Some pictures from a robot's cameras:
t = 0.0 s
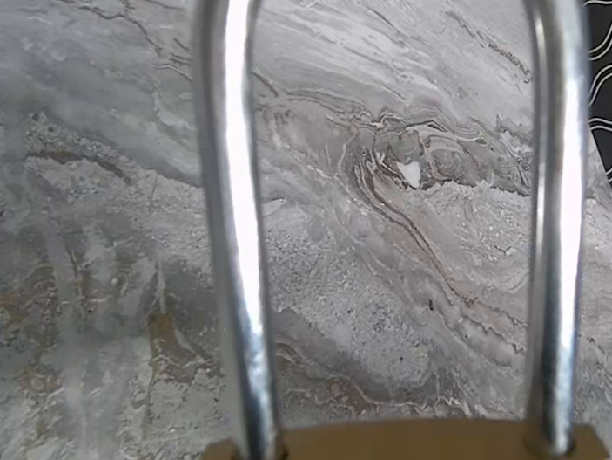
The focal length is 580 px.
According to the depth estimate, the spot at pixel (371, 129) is 382 mm from the camera.
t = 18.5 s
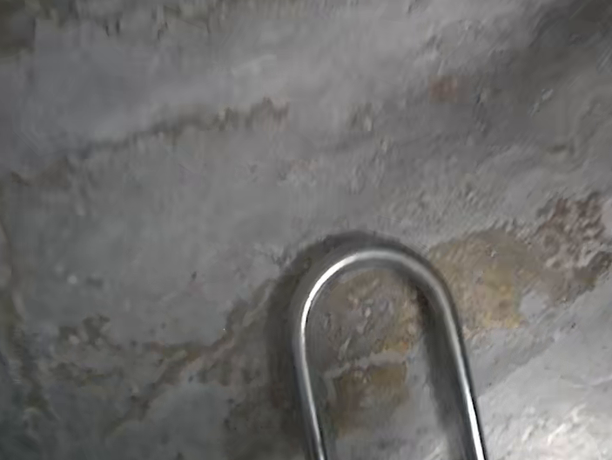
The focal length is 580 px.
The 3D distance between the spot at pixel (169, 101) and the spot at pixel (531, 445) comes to 132 mm.
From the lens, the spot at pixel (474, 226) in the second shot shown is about 161 mm away.
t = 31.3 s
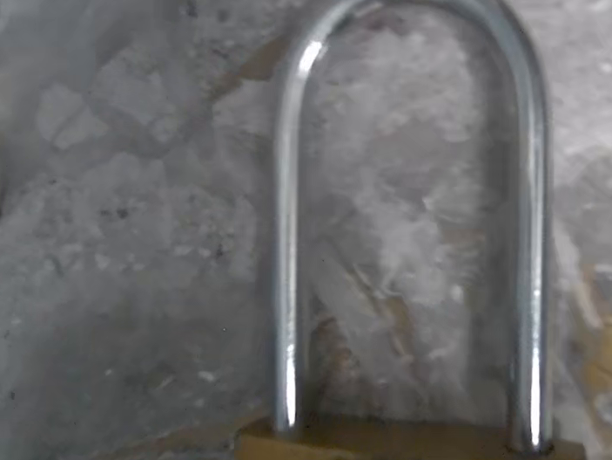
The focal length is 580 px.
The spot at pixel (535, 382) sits 87 mm from the camera.
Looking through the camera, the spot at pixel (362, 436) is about 96 mm away.
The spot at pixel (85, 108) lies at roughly 128 mm from the camera.
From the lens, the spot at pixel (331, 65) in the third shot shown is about 107 mm away.
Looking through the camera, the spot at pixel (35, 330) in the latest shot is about 134 mm away.
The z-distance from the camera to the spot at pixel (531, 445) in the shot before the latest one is 154 mm.
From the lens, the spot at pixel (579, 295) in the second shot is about 158 mm away.
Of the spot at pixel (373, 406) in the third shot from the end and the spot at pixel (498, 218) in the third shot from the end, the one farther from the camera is the spot at pixel (498, 218) in the third shot from the end.
